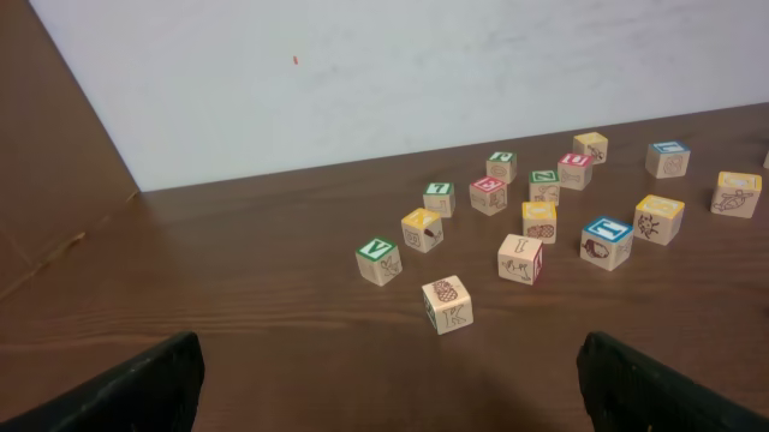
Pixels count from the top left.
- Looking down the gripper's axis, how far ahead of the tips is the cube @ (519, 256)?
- 20.5 cm
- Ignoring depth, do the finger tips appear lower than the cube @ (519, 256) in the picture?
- Yes
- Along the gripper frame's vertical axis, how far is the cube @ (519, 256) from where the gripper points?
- Down by 10.0 cm
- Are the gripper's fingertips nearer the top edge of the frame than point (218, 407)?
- Yes
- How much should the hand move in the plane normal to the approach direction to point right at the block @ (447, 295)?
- Right by 4.6 cm, down by 11.4 cm
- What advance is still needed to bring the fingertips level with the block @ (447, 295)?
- 17.1 cm
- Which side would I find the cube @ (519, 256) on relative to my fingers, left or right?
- Right
